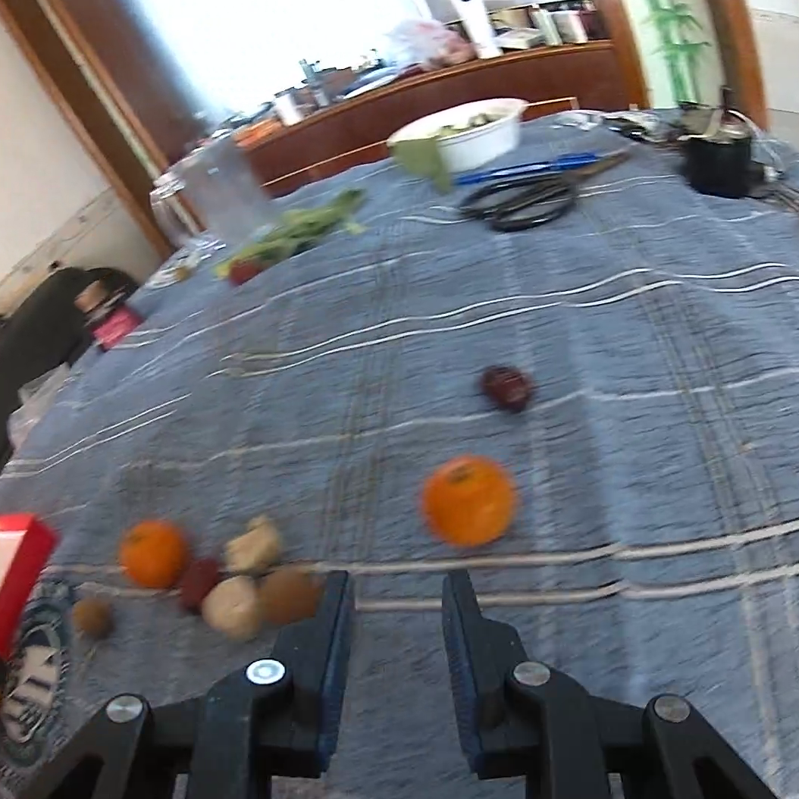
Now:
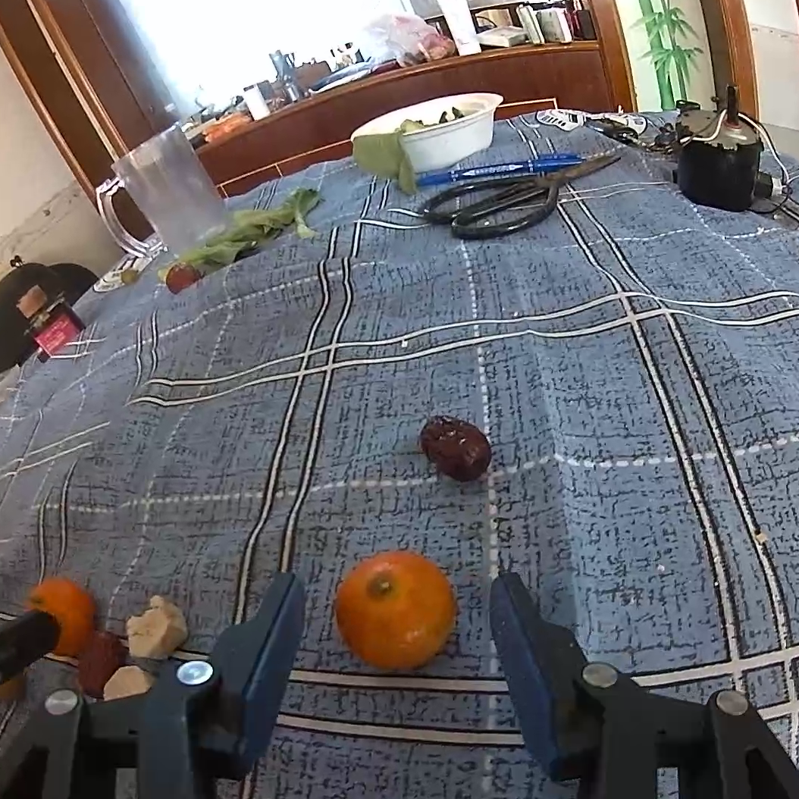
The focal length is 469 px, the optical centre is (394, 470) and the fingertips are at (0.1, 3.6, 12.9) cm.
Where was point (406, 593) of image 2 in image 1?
[481, 478]
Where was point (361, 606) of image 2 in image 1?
[445, 490]
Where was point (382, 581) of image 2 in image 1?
[461, 471]
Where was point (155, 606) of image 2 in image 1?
[253, 528]
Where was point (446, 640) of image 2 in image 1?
[509, 519]
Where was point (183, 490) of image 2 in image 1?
[269, 440]
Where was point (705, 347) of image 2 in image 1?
[701, 309]
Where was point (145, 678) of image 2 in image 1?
[245, 591]
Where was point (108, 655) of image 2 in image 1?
[206, 576]
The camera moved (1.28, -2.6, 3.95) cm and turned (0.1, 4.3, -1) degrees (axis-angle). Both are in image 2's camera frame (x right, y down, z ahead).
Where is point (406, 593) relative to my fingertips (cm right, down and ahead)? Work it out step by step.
Same point in image 1: (481, 478)
Lens distortion: small
Without the rotation = (481, 478) rotated by (-0.1, -4.3, 1) degrees = (445, 480)
Shift in y = 480 - 593 = -113 px
Pixels from centre = 480 - 470 = 10 px
Depth = (focal length × move down - pixels from centre × move ahead) / shift = (469 × (-2.6) - 10 × 3.95) / (-113) = (-1219.4 - 39.5) / (-113) = -1258.9 / (-113) = 11.1 cm
Right of the camera = (x - centre x) × depth / focal length = (406 - 394) × 11.1 / 469 = 0.3 cm
Down from the camera = (y - centre y) × depth / focal length = (593 - 470) × 11.1 / 469 = 2.9 cm
From the fingertips = (right, down, depth) - fingertips = (0.3, 2.9, 11.1) - (0.1, 3.6, 12.9) = (0.2, -0.7, -1.8) cm
Between the fingers? maybe
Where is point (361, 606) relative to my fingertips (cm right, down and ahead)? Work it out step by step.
Same point in image 1: (445, 490)
Lens distortion: small
Without the rotation = (445, 490) rotated by (-0.1, -4.3, 1) degrees = (409, 491)
Shift in y = 491 - 606 = -115 px
Pixels from centre = 491 - 470 = 21 px
Depth = (focal length × move down - pixels from centre × move ahead) / shift = (469 × (-2.6) - 21 × 3.95) / (-115) = (-1219.4 - 82.95) / (-115) = -1302.35 / (-115) = 11.3 cm
Right of the camera = (x - centre x) × depth / focal length = (361 - 394) × 11.3 / 469 = -0.8 cm
Down from the camera = (y - centre y) × depth / focal length = (606 - 470) × 11.3 / 469 = 3.3 cm
From the fingertips = (right, down, depth) - fingertips = (-0.8, 3.3, 11.3) - (0.1, 3.6, 12.9) = (-0.9, -0.3, -1.6) cm
Between the fingers? yes
